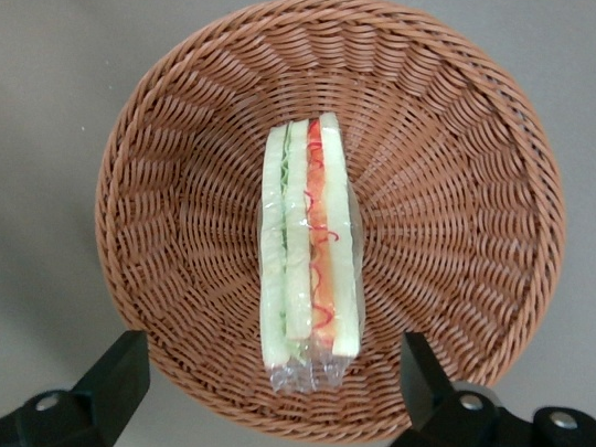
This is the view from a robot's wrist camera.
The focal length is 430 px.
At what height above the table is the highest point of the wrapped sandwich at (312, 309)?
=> 5.2 in.
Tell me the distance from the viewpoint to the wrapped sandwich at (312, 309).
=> 8.2 in.
